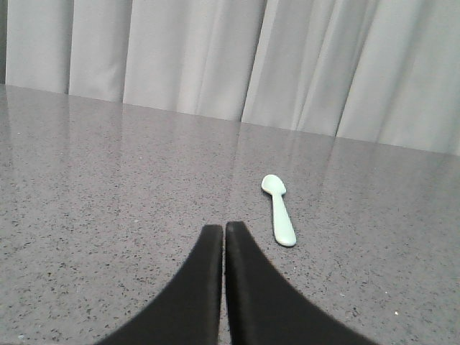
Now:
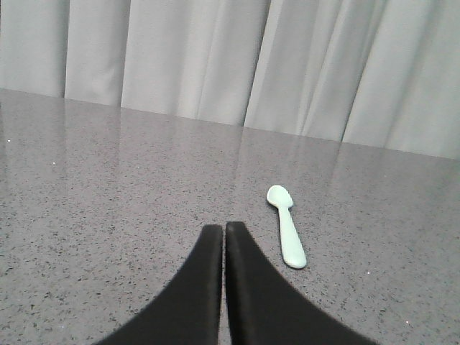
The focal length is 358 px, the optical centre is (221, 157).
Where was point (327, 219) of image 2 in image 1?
[317, 205]
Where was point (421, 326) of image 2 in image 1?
[399, 296]
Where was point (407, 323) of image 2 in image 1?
[386, 293]
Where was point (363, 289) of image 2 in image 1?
[347, 264]
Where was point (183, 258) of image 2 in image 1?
[184, 237]
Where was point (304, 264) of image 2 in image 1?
[294, 243]
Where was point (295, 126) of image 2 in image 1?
[290, 121]
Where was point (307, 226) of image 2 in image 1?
[299, 211]
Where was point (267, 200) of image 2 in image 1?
[262, 188]
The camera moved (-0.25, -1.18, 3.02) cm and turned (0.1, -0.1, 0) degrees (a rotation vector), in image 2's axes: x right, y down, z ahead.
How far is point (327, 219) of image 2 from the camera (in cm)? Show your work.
Same point in image 1: (317, 205)
Lens distortion: small
With the camera's turn undone = (317, 205) rotated by (-0.1, 0.1, 0) degrees = (318, 206)
Disparity in y = 206 - 219 = -13 px
Pixels from centre = 206 - 157 = 49 px
Depth = (focal length * move down - pixels from centre * move ahead) / disparity = (358 * (-1.18) - 49 * 3.02) / (-13) = (-422.44 - 147.98) / (-13) = -570.42 / (-13) = 43.9 cm
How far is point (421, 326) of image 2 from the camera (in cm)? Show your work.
Same point in image 1: (399, 296)
Lens distortion: small
With the camera's turn undone = (399, 296) rotated by (-0.1, 0.1, 0) degrees = (400, 297)
Disparity in y = 297 - 326 = -29 px
Pixels from centre = 297 - 157 = 140 px
Depth = (focal length * move down - pixels from centre * move ahead) / disparity = (358 * (-1.18) - 140 * 3.02) / (-29) = (-422.44 - 422.8) / (-29) = -845.24 / (-29) = 29.1 cm
